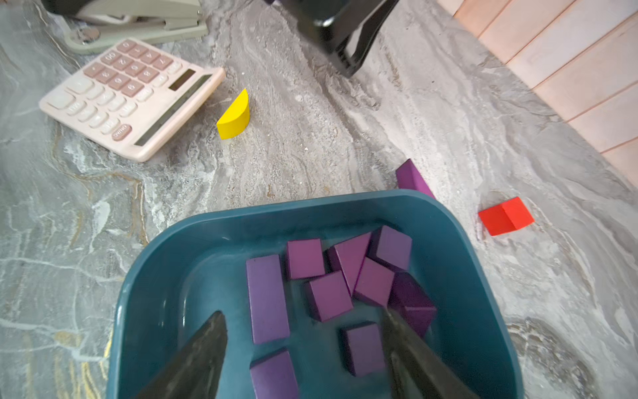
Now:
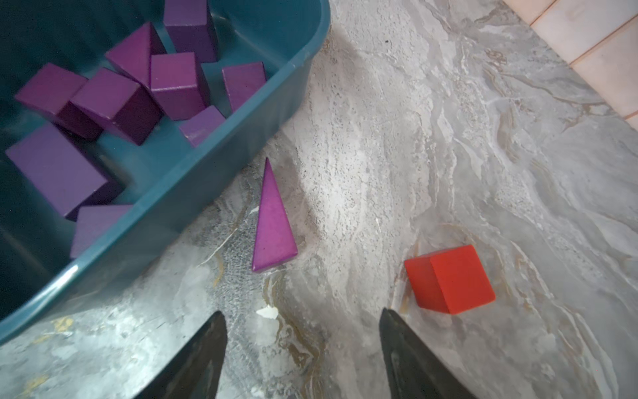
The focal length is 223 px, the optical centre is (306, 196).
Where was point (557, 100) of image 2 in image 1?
[532, 114]
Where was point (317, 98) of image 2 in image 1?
[405, 121]
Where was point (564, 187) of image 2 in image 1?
[546, 165]
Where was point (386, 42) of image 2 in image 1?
[432, 82]
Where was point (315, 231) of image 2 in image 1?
hidden
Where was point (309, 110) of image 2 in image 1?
[402, 129]
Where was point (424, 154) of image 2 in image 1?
[472, 151]
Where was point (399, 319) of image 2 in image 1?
on the gripper
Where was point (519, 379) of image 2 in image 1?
[545, 266]
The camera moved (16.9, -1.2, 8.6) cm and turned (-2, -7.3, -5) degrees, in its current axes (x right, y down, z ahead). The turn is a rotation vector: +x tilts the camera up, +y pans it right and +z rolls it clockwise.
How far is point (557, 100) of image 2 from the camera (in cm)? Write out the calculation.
Same point in image 1: (532, 114)
Lens distortion: small
Corrected for the turn = (532, 114) rotated by (2, 7.3, 5) degrees = (611, 116)
Disparity in x = 611 - 557 = 54 px
Pixels from centre = 611 - 306 = 305 px
Depth = (focal length * move right - pixels from centre * move ahead) / disparity = (223 * 16.9 - 305 * 8.6) / 54 = (3768.7 - 2623) / 54 = 1145.7 / 54 = 21.2 cm
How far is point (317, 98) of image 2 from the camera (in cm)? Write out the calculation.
Same point in image 1: (405, 121)
Lens distortion: small, but non-square pixels can throw off triangulation
Depth: about 19.0 cm
